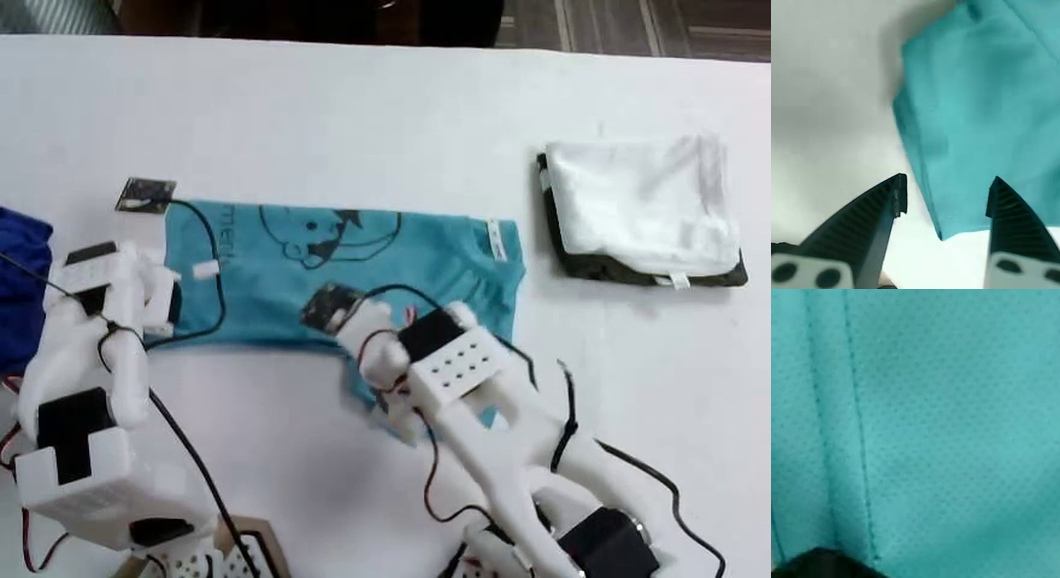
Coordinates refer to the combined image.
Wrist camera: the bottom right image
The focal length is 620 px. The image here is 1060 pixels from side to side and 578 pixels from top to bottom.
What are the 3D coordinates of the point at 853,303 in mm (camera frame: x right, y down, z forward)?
(-11, -23, 111)

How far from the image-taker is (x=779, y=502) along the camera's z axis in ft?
0.381

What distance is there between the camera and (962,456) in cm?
11.8

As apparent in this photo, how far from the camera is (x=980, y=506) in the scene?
0.394 feet

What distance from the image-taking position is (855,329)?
0.368ft

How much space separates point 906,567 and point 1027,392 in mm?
41

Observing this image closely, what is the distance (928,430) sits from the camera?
11.7cm

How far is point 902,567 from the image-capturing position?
0.400ft

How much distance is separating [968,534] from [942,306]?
4.3 centimetres

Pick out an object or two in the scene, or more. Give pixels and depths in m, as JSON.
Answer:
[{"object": "teal shirt", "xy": [1044, 454], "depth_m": 0.119}]

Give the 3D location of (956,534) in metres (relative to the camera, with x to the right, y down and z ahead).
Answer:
(0.008, 0.020, 0.121)

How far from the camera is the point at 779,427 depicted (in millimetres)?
112

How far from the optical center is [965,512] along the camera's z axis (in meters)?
0.120

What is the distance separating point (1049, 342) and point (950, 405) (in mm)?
21

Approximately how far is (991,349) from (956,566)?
43mm
